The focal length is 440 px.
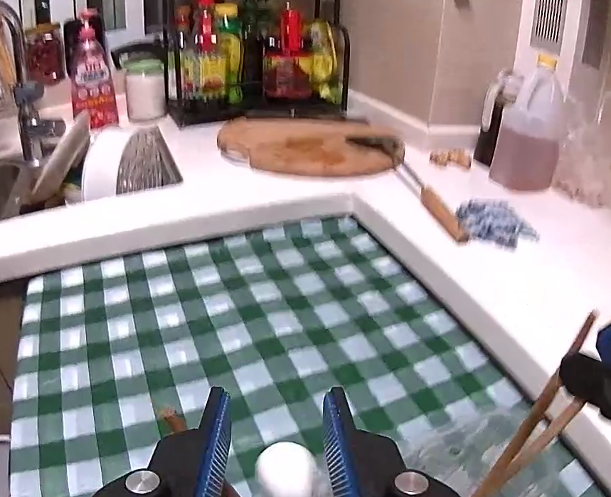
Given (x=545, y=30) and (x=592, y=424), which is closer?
(x=592, y=424)

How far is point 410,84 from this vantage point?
32.10 inches

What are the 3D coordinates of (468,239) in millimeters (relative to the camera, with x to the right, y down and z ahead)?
(214, -15, 549)

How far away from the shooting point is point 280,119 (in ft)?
2.933

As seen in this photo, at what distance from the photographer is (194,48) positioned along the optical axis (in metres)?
0.842

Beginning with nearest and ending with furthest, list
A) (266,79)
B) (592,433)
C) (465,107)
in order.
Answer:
1. (592,433)
2. (465,107)
3. (266,79)

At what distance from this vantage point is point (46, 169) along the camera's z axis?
0.644 m

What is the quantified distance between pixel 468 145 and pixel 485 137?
0.202ft

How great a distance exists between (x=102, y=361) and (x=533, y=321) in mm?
454

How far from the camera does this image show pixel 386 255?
0.604 m

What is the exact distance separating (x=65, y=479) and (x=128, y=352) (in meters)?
0.157

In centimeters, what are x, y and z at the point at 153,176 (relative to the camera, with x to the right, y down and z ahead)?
(-24.0, -11.8, 66.7)

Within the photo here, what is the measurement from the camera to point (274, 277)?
54.3cm

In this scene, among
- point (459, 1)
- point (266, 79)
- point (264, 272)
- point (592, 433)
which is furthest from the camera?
point (266, 79)

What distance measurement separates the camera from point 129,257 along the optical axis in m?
0.555

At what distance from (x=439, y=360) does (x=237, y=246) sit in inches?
12.16

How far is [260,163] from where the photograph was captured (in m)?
0.701

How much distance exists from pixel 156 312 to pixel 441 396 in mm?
321

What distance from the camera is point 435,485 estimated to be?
74 mm

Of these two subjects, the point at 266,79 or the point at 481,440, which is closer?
the point at 481,440

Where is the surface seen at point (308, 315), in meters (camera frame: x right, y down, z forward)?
(0.003, 0.074, 0.487)

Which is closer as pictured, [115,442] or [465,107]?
[115,442]

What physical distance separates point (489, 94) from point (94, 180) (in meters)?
0.696
